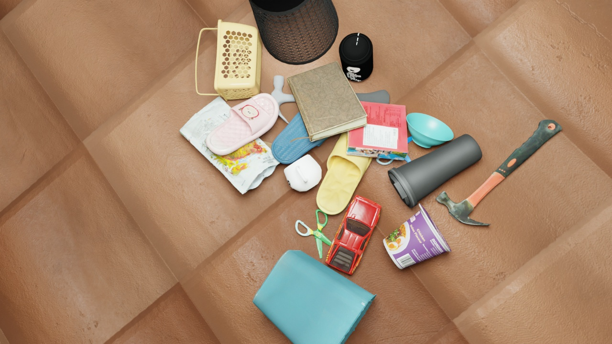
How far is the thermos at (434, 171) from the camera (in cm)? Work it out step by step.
Edge pixels: (396, 191), (476, 142)
True size across the line of sight ≈ 22.6 cm
Apparent size = sqrt((476 - 396)^2 + (191 - 142)^2) = 94 px
Focal length ≈ 440 px
Depth = focal length * true size / apparent size = 440 * 22.6 / 94 = 105.8 cm
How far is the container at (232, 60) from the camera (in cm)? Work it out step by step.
Edge pixels: (225, 21), (225, 100)
True size across the line of sight ≈ 20.9 cm
Apparent size = 100 - 21 = 79 px
Depth = focal length * true size / apparent size = 440 * 20.9 / 79 = 116.4 cm
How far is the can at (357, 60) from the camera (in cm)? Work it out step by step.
Edge pixels: (355, 33), (356, 81)
True size across the line of sight ≈ 12.2 cm
Apparent size = sqrt((356 - 355)^2 + (81 - 33)^2) = 48 px
Depth = focal length * true size / apparent size = 440 * 12.2 / 48 = 111.8 cm
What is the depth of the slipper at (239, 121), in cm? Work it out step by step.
Edge pixels: (205, 144), (278, 104)
True size across the line of sight ≈ 21.0 cm
Apparent size = sqrt((278 - 205)^2 + (144 - 104)^2) = 83 px
Depth = focal length * true size / apparent size = 440 * 21.0 / 83 = 111.3 cm
